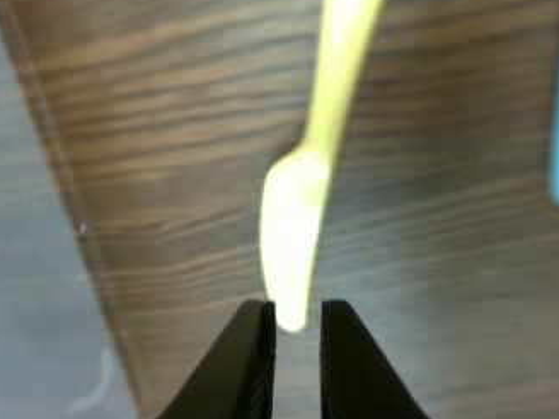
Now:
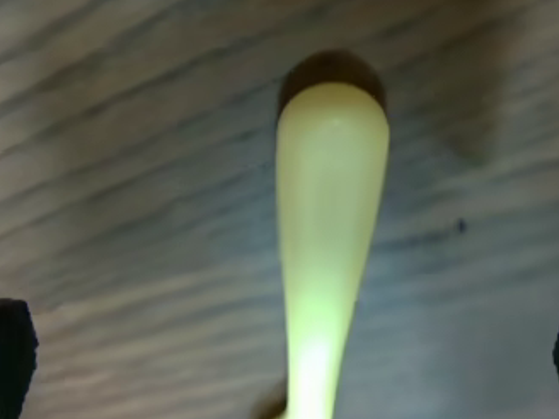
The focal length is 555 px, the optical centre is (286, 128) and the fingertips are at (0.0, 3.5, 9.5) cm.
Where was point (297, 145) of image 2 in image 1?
out of view
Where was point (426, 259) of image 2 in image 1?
[428, 14]
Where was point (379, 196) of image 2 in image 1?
out of view
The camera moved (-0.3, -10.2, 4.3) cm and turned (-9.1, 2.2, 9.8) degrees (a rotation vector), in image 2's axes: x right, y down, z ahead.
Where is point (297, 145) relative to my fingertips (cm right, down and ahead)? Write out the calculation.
Same point in image 1: out of view, so can't triangulate
Depth by eye ≈ 10.7 cm
Right of the camera = (x - centre x) × depth / focal length = (297 - 286) × 10.7 / 555 = 0.2 cm
Down from the camera = (y - centre y) × depth / focal length = (145 - 128) × 10.7 / 555 = 0.3 cm
Offset = (right, down, depth) - fingertips = (0.2, 0.3, 10.7) - (0.0, 3.5, 9.5) = (0.2, -3.2, 1.2) cm
Between the fingers? no
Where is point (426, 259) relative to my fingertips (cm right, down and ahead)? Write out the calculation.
Same point in image 1: (428, 14)
Lens distortion: small
Without the rotation = (428, 14) rotated by (9.1, -2.2, -9.8) degrees = (382, -102)
Parallax in y = -102 - 259 = -361 px
Pixels from centre = -102 - 128 = -230 px
Depth = (focal length × move down - pixels from centre × move ahead) / parallax = (555 × (-10.2) - (-230) × 4.3) / (-361) = (-5661 - (-989)) / (-361) = -4672 / (-361) = 12.9 cm
Right of the camera = (x - centre x) × depth / focal length = (426 - 286) × 12.9 / 555 = 3.3 cm
Down from the camera = (y - centre y) × depth / focal length = (259 - 128) × 12.9 / 555 = 3.0 cm
Offset = (right, down, depth) - fingertips = (3.3, 3.0, 12.9) - (0.0, 3.5, 9.5) = (3.3, -0.5, 3.4) cm
Between the fingers? no
